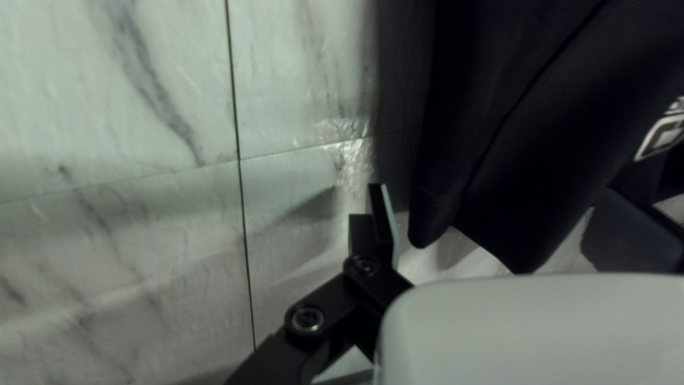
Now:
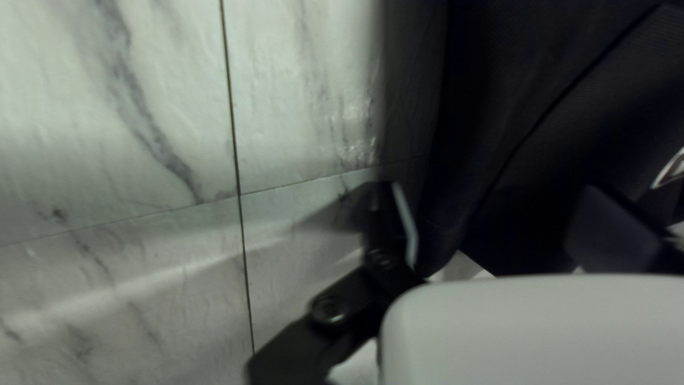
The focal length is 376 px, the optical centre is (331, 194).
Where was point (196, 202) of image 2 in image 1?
[197, 165]
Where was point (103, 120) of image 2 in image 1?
[109, 75]
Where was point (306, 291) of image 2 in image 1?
[304, 264]
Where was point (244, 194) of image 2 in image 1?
[243, 158]
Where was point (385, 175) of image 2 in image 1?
[379, 146]
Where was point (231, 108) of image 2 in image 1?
[231, 69]
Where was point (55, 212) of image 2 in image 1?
[60, 168]
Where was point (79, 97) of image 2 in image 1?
[86, 50]
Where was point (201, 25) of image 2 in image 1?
out of view
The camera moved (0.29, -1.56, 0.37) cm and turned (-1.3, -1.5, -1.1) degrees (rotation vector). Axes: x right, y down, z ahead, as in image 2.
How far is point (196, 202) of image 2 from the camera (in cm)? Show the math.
Match in image 1: (197, 165)
Lens distortion: small
With the camera's turn undone = (197, 165) rotated by (1.3, 1.5, 1.1) degrees = (208, 154)
Parallax in y = 154 - 202 = -48 px
Pixels from centre = 154 - 194 = -40 px
Depth = (focal length × move down - pixels from centre × move ahead) / parallax = (376 × (-1.56) - (-40) × 0.37) / (-48) = (-586.56 - (-14.8)) / (-48) = -571.76 / (-48) = 11.9 cm
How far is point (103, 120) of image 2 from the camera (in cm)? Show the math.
Match in image 1: (109, 75)
Lens distortion: small
With the camera's turn undone = (109, 75) rotated by (1.3, 1.5, 1.1) degrees = (123, 63)
Parallax in y = 63 - 120 = -57 px
Pixels from centre = 63 - 194 = -131 px
Depth = (focal length × move down - pixels from centre × move ahead) / parallax = (376 × (-1.56) - (-131) × 0.37) / (-57) = (-586.56 - (-48.47)) / (-57) = -538.09 / (-57) = 9.4 cm
